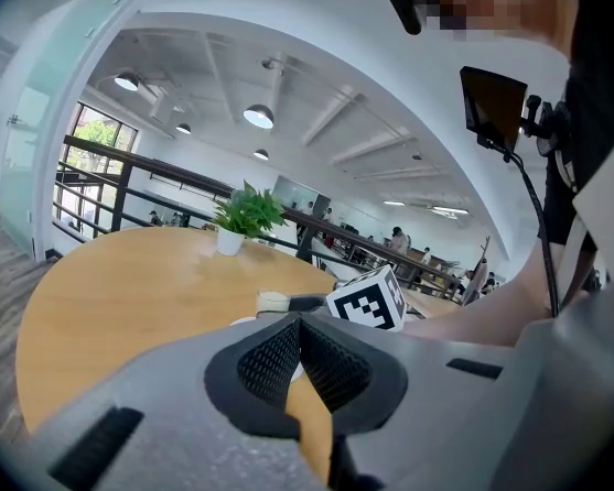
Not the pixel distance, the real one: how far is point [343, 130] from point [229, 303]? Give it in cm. ~544.8 cm
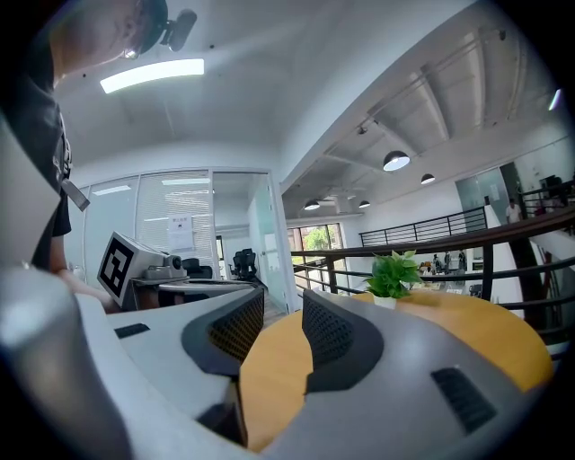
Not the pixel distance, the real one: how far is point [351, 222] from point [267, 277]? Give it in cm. ~612.7 cm
